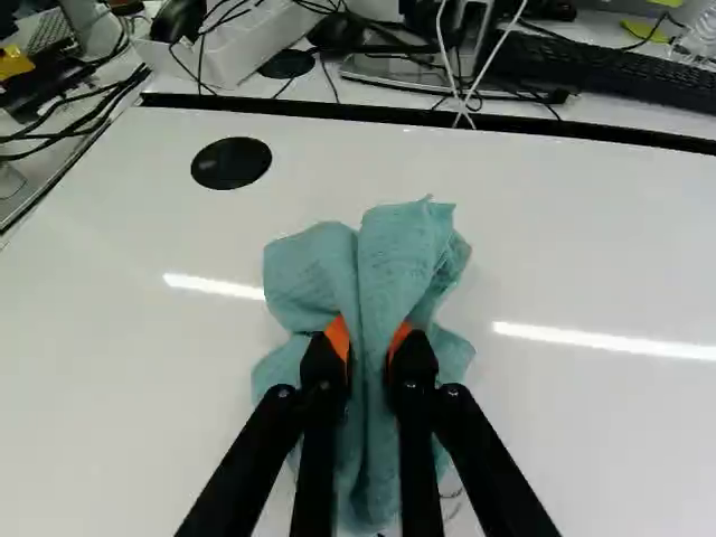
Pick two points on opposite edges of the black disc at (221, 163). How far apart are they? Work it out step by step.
Physical size ~ 8.7 cm
Opposite edges: (191, 163), (270, 163)
Size in the image = 270 - 191 = 79 px
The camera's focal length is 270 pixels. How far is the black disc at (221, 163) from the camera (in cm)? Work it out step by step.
Depth = focal length * physical size / size in the image = 270 * 8.7 / 79 = 29.7 cm
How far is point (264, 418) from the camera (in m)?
0.11
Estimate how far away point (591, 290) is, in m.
0.23
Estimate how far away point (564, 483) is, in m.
0.16
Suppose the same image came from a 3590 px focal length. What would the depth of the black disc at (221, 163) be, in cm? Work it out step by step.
Depth = focal length * physical size / size in the image = 3590 * 8.7 / 79 = 395.4 cm
